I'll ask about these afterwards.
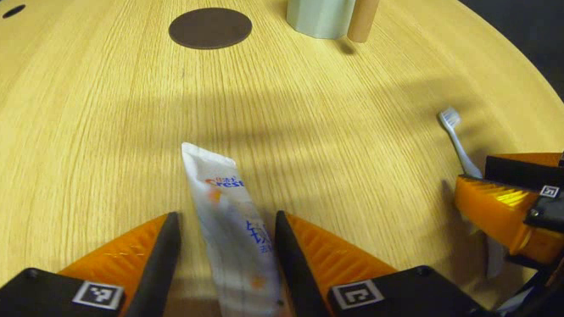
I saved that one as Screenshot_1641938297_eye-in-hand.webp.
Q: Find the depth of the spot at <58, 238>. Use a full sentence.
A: Along the camera's viewing axis, the spot at <58, 238> is 13.1 centimetres out.
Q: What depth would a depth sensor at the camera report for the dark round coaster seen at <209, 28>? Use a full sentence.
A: Relative to the camera, the dark round coaster seen at <209, 28> sits at a depth of 25.6 centimetres.
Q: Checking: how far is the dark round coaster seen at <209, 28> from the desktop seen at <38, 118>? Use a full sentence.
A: The straight-line distance between the dark round coaster seen at <209, 28> and the desktop seen at <38, 118> is 21.0 centimetres.
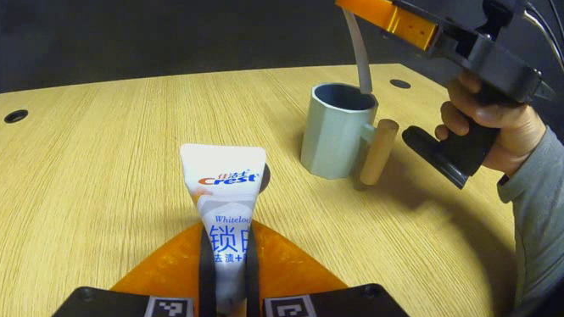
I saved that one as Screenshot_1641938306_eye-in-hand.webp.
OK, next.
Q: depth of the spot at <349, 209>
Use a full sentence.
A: As far as I can tell, the spot at <349, 209> is 34.6 centimetres from the camera.
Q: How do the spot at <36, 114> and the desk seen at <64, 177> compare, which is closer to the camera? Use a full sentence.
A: Comparing the spot at <36, 114> with the desk seen at <64, 177>, the nearer to the camera is the desk seen at <64, 177>.
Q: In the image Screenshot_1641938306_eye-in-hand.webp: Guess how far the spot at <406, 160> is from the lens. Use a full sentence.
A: The camera is separated from the spot at <406, 160> by 44.3 centimetres.
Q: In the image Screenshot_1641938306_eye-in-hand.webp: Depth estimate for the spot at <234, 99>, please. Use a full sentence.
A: The camera sees the spot at <234, 99> at a depth of 54.1 centimetres.
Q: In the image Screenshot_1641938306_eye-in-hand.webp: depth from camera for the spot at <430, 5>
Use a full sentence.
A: Seen from the camera, the spot at <430, 5> lies at a depth of 61.8 centimetres.
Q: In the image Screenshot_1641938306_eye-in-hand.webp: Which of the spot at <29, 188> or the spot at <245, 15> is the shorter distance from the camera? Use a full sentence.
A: Comparing the spot at <29, 188> with the spot at <245, 15>, the nearer to the camera is the spot at <29, 188>.
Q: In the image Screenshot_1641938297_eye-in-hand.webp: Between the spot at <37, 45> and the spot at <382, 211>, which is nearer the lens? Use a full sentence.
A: The spot at <382, 211> and the spot at <37, 45> differ in depth, and the closer of them is the spot at <382, 211>.
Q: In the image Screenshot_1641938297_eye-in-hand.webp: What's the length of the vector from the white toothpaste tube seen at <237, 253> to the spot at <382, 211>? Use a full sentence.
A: Measured point to point, the white toothpaste tube seen at <237, 253> and the spot at <382, 211> are 10.6 centimetres apart.
